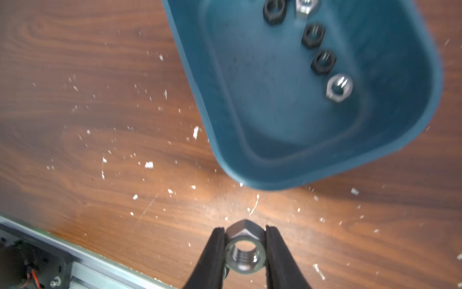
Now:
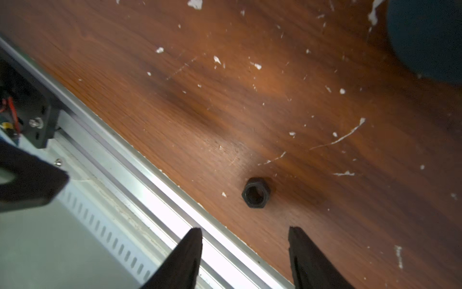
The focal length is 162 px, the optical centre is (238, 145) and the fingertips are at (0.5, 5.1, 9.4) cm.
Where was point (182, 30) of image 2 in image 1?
[145, 181]
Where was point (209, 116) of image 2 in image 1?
[176, 226]
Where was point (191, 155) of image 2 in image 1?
[173, 258]
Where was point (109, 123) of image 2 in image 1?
[111, 258]
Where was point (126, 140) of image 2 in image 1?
[126, 265]
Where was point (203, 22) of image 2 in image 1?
[156, 173]
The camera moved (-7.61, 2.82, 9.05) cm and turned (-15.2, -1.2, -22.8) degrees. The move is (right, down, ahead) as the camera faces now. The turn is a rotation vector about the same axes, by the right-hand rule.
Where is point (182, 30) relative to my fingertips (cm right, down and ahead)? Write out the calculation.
Same point in image 1: (145, 181)
Lens distortion: small, but non-square pixels can throw off triangulation
Estimated depth ≈ 14.6 cm
Right of the camera ≈ -5.1 cm
Down from the camera ≈ -9.7 cm
From the fingertips = (right, down, depth) - fingertips = (-5.1, -9.7, 14.6) - (0.5, 5.1, 9.4) = (-5.6, -14.8, 5.2) cm
Would closing now pinch that exact spot? no
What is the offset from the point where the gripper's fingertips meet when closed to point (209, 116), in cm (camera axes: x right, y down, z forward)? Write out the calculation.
Same point in image 1: (176, 226)
Lens distortion: small
Without the rotation = (176, 226) rotated by (15.2, 1.2, 22.8) degrees = (168, 152)
Parallax in x = 168 - 209 = -41 px
Pixels from centre = 168 - 238 = -70 px
Depth = (focal length · move right - pixels from centre · move ahead) / parallax = (162 · (-7.61) - (-70) · 9.05) / (-41) = (-1232.82 - (-633.5)) / (-41) = -599.32 / (-41) = 14.6 cm
Right of the camera = (x - centre x) · depth / focal length = (209 - 238) · 14.6 / 162 = -2.6 cm
Down from the camera = (y - centre y) · depth / focal length = (116 - 145) · 14.6 / 162 = -2.6 cm
From the fingertips = (right, down, depth) - fingertips = (-2.6, -2.6, 14.6) - (0.5, 5.1, 9.4) = (-3.1, -7.7, 5.2) cm
Would closing now pinch that exact spot? no
